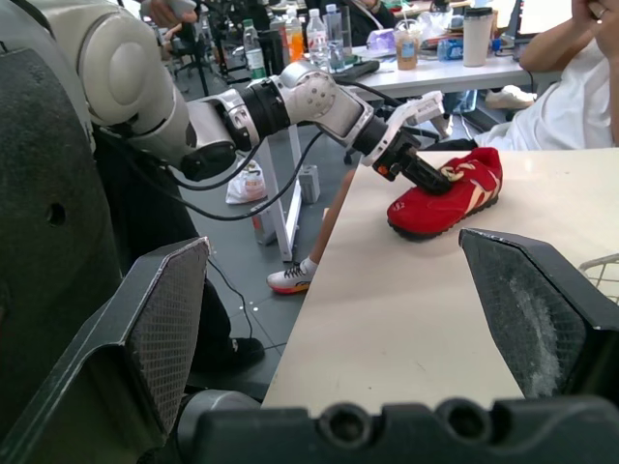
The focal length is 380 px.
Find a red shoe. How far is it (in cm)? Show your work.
Position in the image: (420, 215)
Edge pixels: (392, 226), (500, 166)
Size in pixels = sqrt((500 - 392)^2 + (226 - 166)^2) = 124 px
Real size: about 15.0 cm
Depth = focal length * real size / size in pixels = 380 * 15.0 / 124 = 46.0 cm
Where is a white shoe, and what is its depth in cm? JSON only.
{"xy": [443, 126], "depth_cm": 47.5}
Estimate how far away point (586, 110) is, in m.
0.862
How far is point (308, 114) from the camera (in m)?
0.421
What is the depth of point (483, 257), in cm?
9.1
